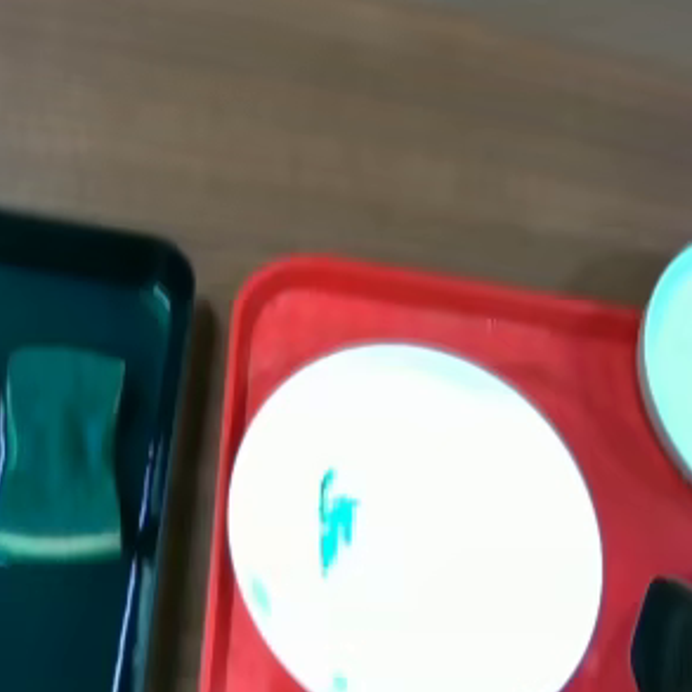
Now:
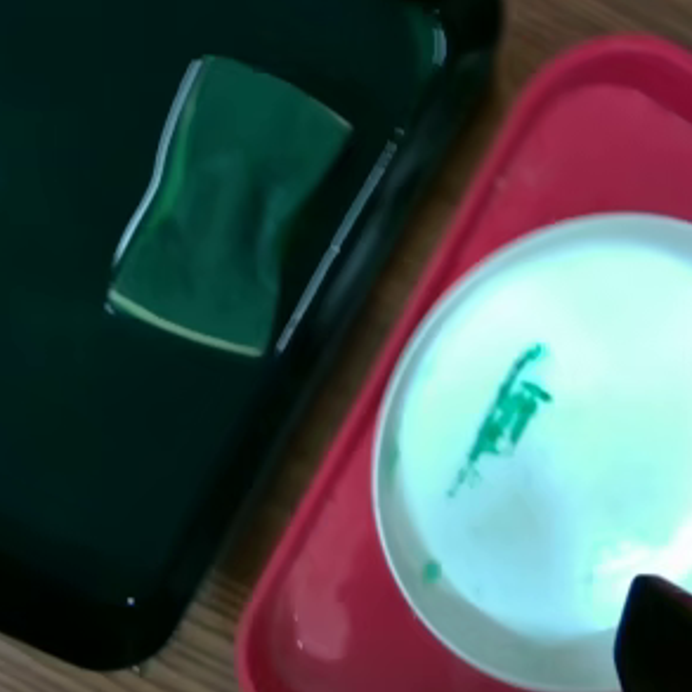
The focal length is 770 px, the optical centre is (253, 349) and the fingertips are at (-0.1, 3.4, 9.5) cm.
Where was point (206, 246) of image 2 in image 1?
[50, 472]
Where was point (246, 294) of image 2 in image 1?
[92, 493]
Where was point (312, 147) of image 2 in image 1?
[104, 384]
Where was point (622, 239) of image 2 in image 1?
[342, 370]
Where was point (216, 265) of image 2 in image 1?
[61, 483]
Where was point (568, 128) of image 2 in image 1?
[275, 324]
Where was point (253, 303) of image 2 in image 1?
[100, 498]
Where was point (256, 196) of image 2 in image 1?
[75, 431]
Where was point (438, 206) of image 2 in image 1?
[209, 404]
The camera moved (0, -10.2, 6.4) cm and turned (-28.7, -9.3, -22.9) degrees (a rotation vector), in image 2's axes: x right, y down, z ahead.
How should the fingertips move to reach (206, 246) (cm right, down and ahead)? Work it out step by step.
Match in image 1: (50, 472)
Lens distortion: small
Without the rotation = (50, 472) rotated by (28.7, 9.3, 22.9) degrees = (216, 17)
Parallax in y = 17 - 246 = -229 px
Pixels from centre = 17 - 349 = -332 px
Depth = (focal length * move down - pixels from centre * move ahead) / parallax = (770 * (-10.2) - (-332) * 6.4) / (-229) = (-7854 - (-2124.8)) / (-229) = -5729.2 / (-229) = 25.0 cm
Right of the camera = (x - centre x) * depth / focal length = (206 - 253) * 25.0 / 770 = -1.5 cm
Down from the camera = (y - centre y) * depth / focal length = (246 - 349) * 25.0 / 770 = -3.3 cm
From the fingertips = (right, down, depth) - fingertips = (-1.5, -3.3, 25.0) - (-0.1, 3.4, 9.5) = (-1.4, -6.7, 15.5) cm
If I closed now, would that point be between the fingertips? no
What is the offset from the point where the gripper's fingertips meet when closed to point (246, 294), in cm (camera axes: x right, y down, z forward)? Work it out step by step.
Match in image 1: (92, 493)
Lens distortion: small
Without the rotation = (92, 493) rotated by (28.7, 9.3, 22.9) degrees = (249, 56)
Parallax in y = 56 - 294 = -238 px
Pixels from centre = 56 - 349 = -293 px
Depth = (focal length * move down - pixels from centre * move ahead) / parallax = (770 * (-10.2) - (-293) * 6.4) / (-238) = (-7854 - (-1875.2)) / (-238) = -5978.8 / (-238) = 25.1 cm
Right of the camera = (x - centre x) * depth / focal length = (246 - 253) * 25.1 / 770 = -0.2 cm
Down from the camera = (y - centre y) * depth / focal length = (294 - 349) * 25.1 / 770 = -1.8 cm
From the fingertips = (right, down, depth) - fingertips = (-0.2, -1.8, 25.1) - (-0.1, 3.4, 9.5) = (-0.1, -5.2, 15.6) cm
If I closed now, would that point be between the fingertips? no
